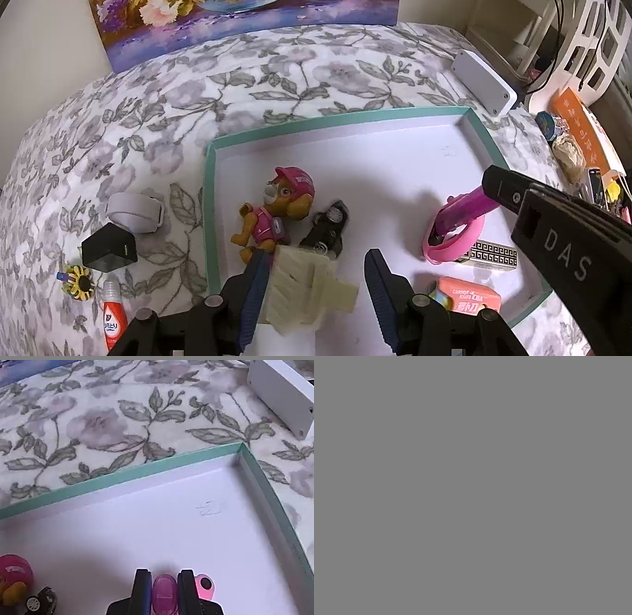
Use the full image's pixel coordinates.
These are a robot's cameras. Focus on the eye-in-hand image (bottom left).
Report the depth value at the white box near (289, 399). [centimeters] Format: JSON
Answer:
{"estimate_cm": 27.1}
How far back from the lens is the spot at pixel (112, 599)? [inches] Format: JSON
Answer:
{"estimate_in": 8.1}
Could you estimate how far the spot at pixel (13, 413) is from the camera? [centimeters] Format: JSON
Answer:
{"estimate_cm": 36.0}
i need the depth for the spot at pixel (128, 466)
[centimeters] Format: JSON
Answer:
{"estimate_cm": 28.0}
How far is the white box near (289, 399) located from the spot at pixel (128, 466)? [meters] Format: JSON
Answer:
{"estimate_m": 0.185}
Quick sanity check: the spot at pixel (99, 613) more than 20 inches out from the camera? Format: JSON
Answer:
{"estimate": false}
